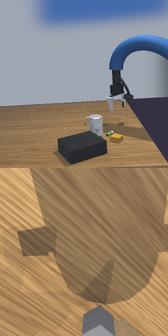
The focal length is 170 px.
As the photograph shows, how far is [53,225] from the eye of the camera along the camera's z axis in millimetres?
191

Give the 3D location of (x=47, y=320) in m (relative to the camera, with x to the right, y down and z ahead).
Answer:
(-0.052, 0.098, 0.277)

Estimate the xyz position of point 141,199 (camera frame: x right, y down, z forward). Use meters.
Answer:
(0.060, -0.055, 0.166)

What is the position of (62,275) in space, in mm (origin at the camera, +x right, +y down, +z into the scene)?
(-27, 28, 229)

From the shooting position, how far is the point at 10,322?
284 millimetres

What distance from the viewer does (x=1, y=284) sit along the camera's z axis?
24.4 centimetres

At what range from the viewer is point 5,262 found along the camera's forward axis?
0.22 meters

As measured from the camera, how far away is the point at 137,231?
0.19 metres

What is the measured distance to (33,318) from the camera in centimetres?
27.6

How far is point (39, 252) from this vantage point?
0.21 metres

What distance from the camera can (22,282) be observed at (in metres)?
0.24

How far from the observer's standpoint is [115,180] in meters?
0.16
